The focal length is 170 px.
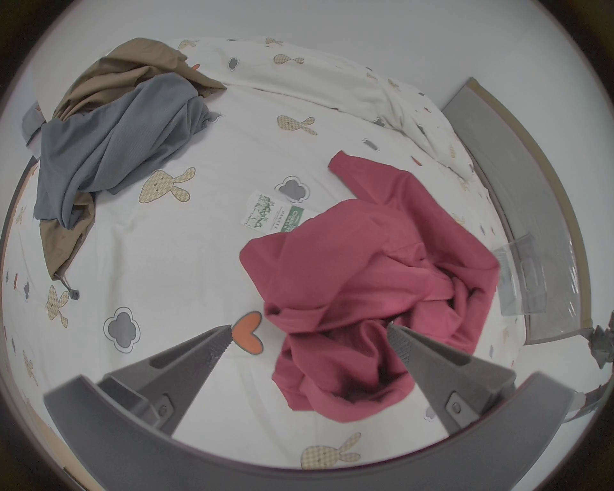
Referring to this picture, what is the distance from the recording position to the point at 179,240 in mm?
160

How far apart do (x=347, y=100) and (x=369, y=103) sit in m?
0.06

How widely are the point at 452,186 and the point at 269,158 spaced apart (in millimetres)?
537

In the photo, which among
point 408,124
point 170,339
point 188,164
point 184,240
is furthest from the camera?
point 408,124

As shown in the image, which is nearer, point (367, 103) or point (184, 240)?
point (184, 240)

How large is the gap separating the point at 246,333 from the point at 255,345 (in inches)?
0.60

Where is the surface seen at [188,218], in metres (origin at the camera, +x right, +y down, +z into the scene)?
(-0.141, -0.033, 0.170)

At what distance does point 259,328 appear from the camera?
15.4cm

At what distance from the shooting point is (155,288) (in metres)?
0.14

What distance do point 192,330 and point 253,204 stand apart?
158 mm

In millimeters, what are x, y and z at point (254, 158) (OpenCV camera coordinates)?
(-79, -133, 226)

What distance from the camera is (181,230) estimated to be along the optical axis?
0.536ft

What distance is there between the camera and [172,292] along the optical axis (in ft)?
0.46

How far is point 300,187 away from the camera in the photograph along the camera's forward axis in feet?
0.74

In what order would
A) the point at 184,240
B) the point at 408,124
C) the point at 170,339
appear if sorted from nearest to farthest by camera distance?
the point at 170,339 < the point at 184,240 < the point at 408,124

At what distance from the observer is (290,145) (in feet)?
0.84

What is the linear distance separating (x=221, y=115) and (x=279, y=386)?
42.7 centimetres

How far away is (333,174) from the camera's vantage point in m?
0.25

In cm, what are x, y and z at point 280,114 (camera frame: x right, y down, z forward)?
(-5.4, -27.4, 28.6)

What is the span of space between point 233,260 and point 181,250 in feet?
0.20

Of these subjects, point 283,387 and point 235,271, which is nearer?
point 283,387

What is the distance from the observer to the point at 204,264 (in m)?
0.16

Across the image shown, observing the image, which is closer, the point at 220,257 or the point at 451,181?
the point at 220,257
